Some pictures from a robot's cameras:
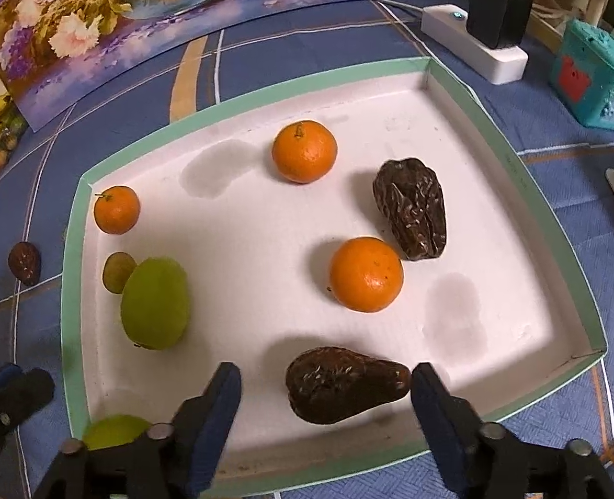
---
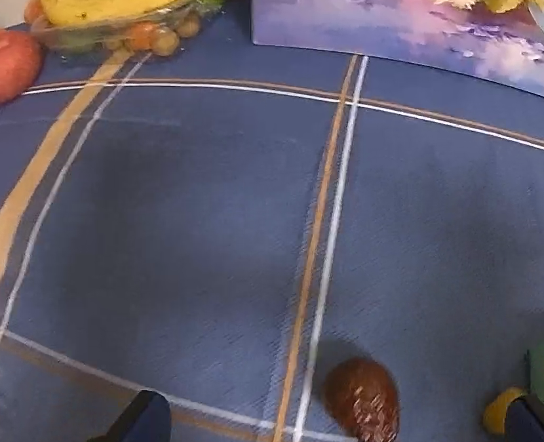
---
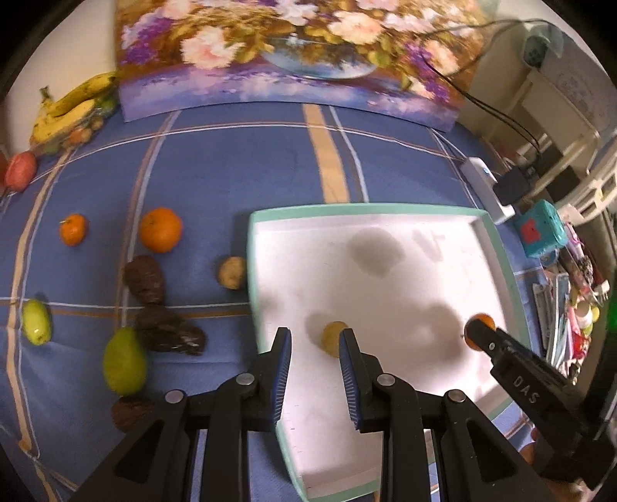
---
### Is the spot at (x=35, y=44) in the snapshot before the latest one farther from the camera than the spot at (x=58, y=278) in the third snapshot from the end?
Yes.

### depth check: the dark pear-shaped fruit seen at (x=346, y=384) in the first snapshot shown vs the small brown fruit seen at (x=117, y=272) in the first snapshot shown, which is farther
The small brown fruit.

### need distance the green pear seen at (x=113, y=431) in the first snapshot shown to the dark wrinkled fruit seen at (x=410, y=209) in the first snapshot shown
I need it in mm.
189 millimetres.

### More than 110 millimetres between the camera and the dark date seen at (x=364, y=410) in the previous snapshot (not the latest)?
Yes.

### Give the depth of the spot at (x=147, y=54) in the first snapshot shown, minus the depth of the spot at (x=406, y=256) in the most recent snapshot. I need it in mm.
108 millimetres.

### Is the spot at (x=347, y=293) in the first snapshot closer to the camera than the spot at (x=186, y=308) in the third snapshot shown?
Yes.

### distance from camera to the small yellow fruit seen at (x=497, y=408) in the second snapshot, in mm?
158 millimetres.

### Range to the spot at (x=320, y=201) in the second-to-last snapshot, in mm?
241 millimetres.

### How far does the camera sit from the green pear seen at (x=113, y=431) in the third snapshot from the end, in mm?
123 millimetres.

